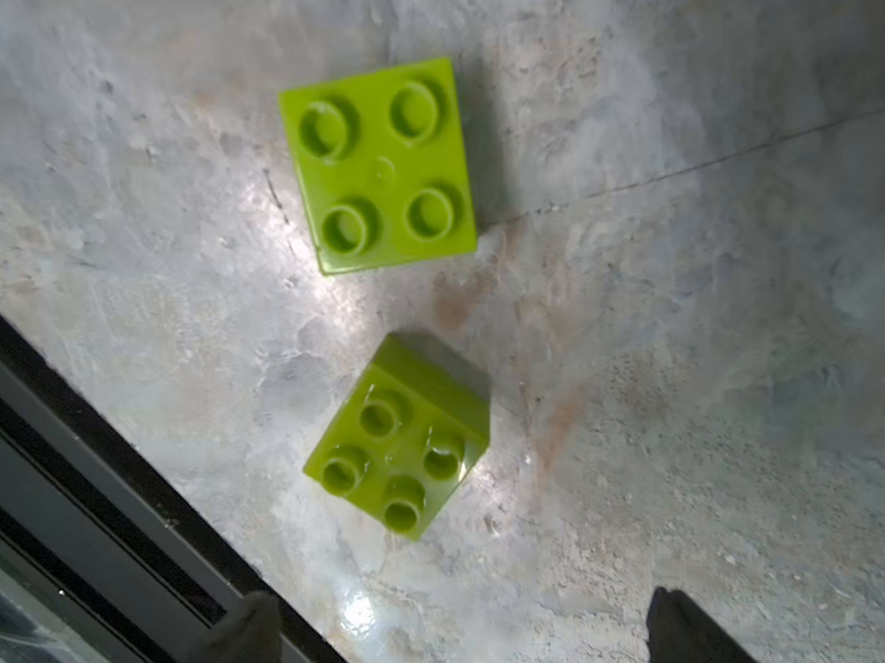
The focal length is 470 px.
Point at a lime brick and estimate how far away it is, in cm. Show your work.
Position in the image: (370, 127)
Edges: (300, 186), (463, 153)
Span in the image = √((463 - 300)² + (186 - 153)²) = 166 px
Physical span ≈ 3.1 cm
Depth = focal length · physical span / span in the image = 470 · 3.1 / 166 = 8.8 cm
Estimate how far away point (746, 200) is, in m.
0.105
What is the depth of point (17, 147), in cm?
10.9
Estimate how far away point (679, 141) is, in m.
0.102
